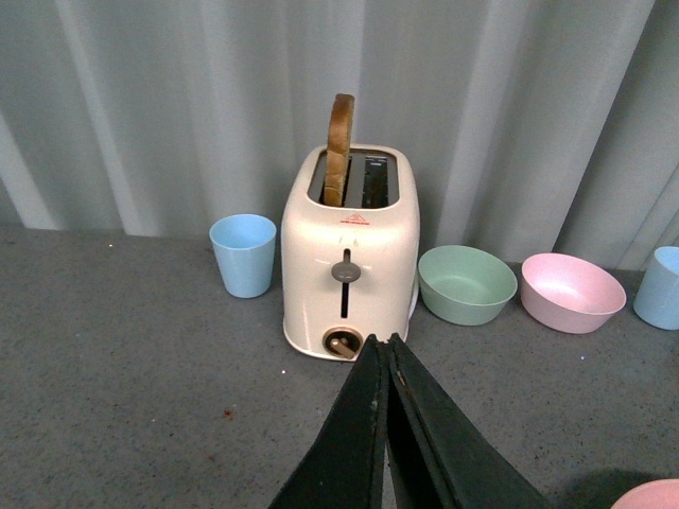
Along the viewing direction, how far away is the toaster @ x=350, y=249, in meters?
0.35m from the camera.
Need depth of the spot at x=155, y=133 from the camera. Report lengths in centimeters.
I'd estimate 56cm.
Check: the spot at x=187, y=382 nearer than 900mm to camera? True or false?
true
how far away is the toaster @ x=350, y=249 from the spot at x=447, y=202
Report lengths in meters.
Estimated: 0.26m.
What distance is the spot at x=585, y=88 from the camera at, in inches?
Depth: 18in.
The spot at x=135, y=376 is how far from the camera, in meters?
It's roughly 0.42m from the lens.
